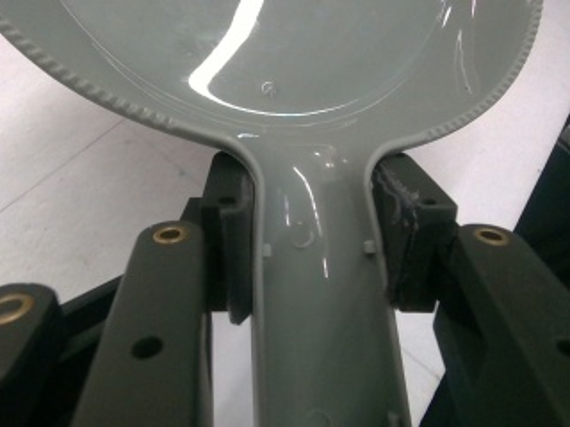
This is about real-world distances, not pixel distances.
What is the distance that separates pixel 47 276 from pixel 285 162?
0.404ft

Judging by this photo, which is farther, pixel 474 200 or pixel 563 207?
pixel 563 207

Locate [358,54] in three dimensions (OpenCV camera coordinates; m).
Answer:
(0.024, -0.052, 0.125)

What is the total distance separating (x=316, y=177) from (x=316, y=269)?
0.076 ft

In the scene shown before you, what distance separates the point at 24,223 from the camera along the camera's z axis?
16.6 cm

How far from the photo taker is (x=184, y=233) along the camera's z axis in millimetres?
79

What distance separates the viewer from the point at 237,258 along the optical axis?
8.3cm

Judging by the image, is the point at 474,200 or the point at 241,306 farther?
the point at 474,200

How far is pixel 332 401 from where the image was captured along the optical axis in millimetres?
82

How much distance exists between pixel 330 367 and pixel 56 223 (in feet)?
0.468

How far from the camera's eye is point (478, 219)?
0.713ft

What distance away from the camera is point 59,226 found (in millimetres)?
169

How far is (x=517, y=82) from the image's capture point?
27.3 centimetres

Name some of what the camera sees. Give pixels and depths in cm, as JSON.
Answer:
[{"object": "dustpan", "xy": [298, 54], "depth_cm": 12.0}]

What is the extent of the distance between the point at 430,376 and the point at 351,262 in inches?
4.64

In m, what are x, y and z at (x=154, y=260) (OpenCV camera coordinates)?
(-0.024, 0.009, 0.071)

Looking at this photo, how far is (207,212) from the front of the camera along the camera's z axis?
0.266 feet

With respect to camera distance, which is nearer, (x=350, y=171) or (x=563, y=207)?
(x=350, y=171)
